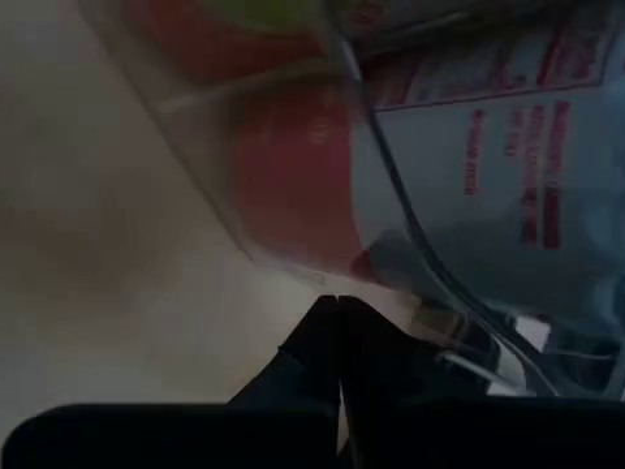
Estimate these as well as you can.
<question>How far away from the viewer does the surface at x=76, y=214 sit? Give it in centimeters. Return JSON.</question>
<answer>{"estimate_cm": 11.3}</answer>
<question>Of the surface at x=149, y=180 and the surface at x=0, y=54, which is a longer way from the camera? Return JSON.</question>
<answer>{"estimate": "surface at x=149, y=180"}</answer>
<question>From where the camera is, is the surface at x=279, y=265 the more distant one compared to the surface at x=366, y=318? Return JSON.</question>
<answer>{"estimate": true}</answer>
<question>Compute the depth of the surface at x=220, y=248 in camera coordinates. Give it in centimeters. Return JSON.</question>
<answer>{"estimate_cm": 14.5}</answer>
